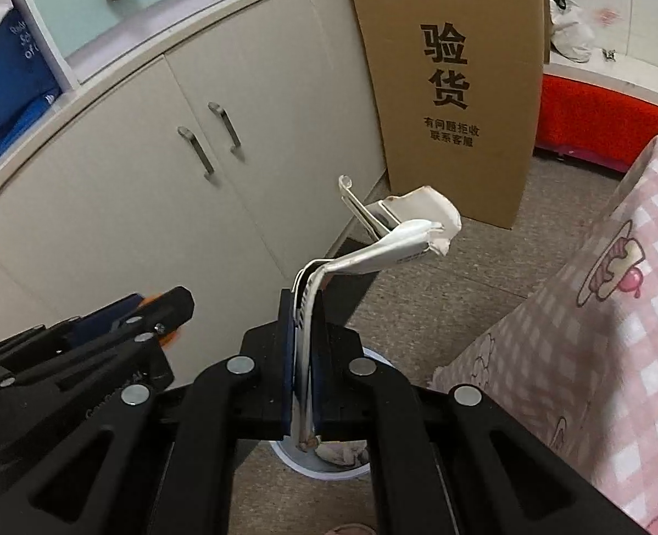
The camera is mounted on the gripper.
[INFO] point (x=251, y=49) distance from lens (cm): 49.0
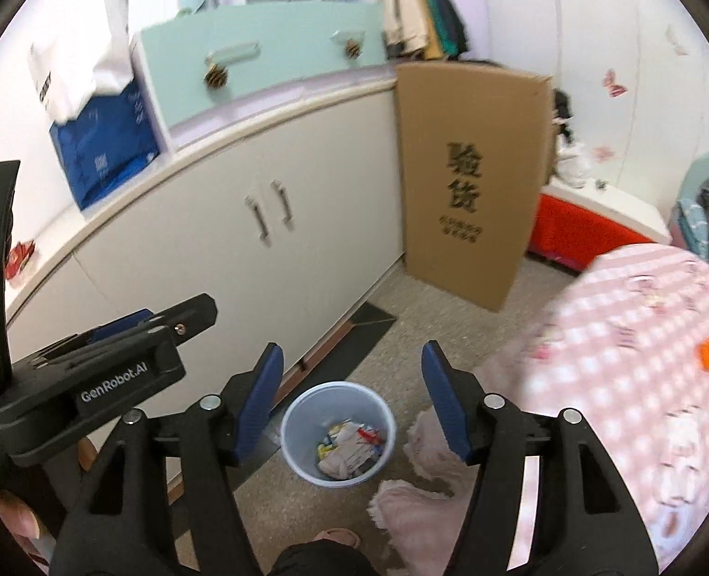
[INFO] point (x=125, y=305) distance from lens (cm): 39.0
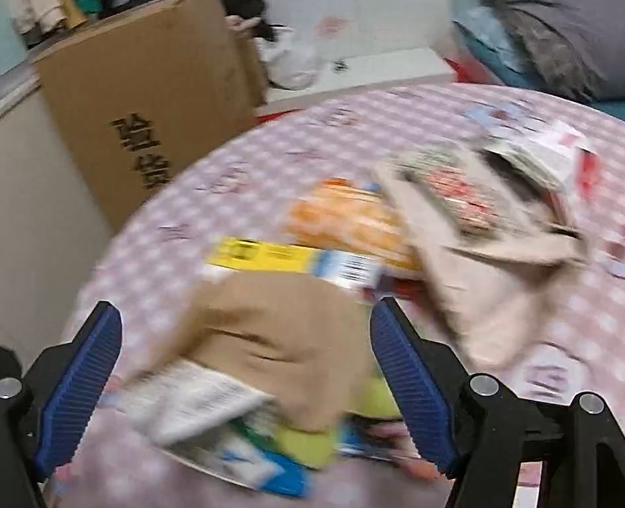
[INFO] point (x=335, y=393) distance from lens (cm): 16.9
